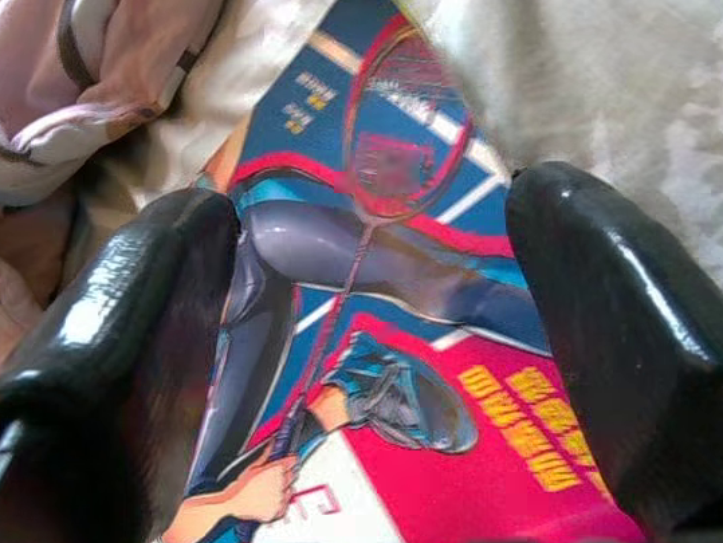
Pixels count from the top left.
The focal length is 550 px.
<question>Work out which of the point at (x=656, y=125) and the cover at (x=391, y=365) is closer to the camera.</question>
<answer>That's the point at (x=656, y=125).</answer>
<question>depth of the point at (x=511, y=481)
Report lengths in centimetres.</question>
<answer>About 11.0cm.</answer>
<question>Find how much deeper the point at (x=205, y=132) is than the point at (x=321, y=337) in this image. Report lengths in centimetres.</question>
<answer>Approximately 7.5cm.</answer>
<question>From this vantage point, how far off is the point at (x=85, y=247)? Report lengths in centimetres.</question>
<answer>28.0cm.</answer>
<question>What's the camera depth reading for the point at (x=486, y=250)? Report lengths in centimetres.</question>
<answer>I'd estimate 12.8cm.</answer>
